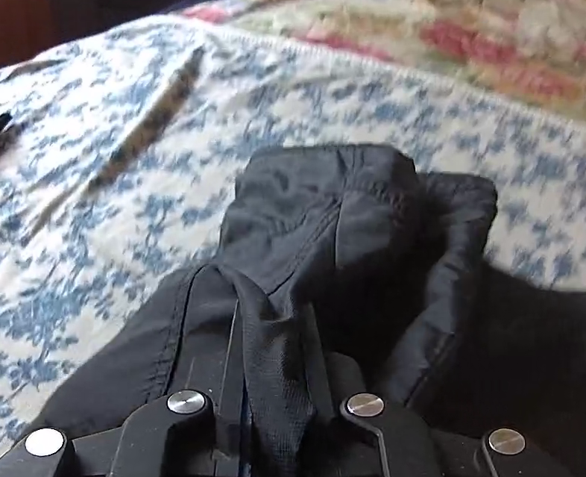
Question: depth of pixel <253, 22>
Tell me briefly.
Answer: Somewhere near 863mm.

Question: At what distance from the camera does pixel <49, 32> appear? Answer in a sentence.
Answer: It's roughly 1130mm from the lens.

Question: closest to cam between pixel <76, 131> and pixel <101, 255>? Answer in a sentence.
Answer: Pixel <101, 255> sits closer.

Question: For my depth test, please say which of pixel <499, 79> and pixel <524, 142> is the farther object. Answer in a sentence.
Answer: Pixel <499, 79> is the farther one.

Question: 840mm: is pixel <312, 107> farther than that from the camera?
Answer: No

